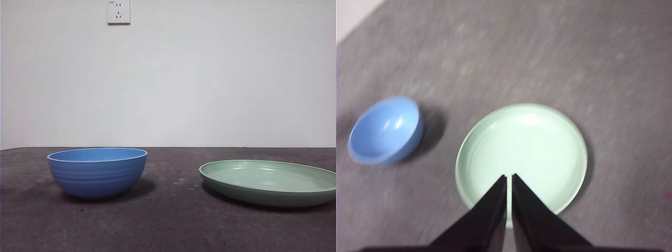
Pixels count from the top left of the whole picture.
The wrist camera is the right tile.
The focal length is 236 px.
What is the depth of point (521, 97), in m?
0.462
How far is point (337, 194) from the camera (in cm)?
43.6
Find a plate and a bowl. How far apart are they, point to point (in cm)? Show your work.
Plate: at (523, 154), depth ≈ 39.0 cm
Bowl: at (385, 129), depth ≈ 48.3 cm
Difference across the image ≈ 27.7 cm
Depth difference = 48.3 − 39.0 = 9.3 cm
Total distance = √(difference across the image² + depth difference²) = √(27.7² + 9.3²) = 29.2 cm
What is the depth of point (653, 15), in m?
0.498
